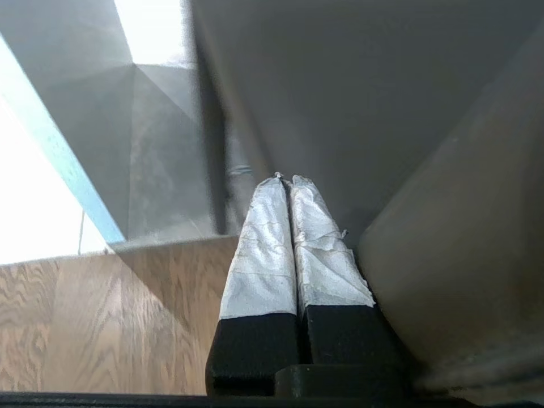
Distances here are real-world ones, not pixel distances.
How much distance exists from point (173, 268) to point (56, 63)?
1.411 feet

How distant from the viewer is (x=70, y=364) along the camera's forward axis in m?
0.647

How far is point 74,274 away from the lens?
734mm

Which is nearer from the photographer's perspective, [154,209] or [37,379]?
[37,379]

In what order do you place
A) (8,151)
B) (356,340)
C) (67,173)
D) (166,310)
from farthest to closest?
(8,151) → (166,310) → (67,173) → (356,340)

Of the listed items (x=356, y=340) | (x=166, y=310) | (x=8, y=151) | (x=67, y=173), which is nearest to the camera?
(x=356, y=340)

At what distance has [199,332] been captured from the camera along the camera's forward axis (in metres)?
0.695

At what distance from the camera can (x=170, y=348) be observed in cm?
67.5

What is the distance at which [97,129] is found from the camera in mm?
678

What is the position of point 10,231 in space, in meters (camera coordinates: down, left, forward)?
(0.061, 0.578, 0.773)

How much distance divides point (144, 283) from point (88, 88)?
0.389 m

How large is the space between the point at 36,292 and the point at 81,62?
1.498 ft

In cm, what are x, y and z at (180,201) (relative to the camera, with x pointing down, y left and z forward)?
(-0.6, 21.5, 84.8)

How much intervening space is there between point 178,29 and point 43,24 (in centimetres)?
76.2

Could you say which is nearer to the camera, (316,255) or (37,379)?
(316,255)

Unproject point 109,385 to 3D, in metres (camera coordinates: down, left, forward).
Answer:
(0.329, 0.296, 0.643)

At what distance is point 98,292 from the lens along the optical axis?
2.356 feet

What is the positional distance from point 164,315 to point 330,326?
2.273 feet

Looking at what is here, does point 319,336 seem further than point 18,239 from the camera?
No

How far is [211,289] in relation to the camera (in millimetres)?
742

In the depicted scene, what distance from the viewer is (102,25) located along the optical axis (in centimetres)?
82.0

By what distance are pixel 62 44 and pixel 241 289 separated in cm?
63.1

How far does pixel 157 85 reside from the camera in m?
1.049
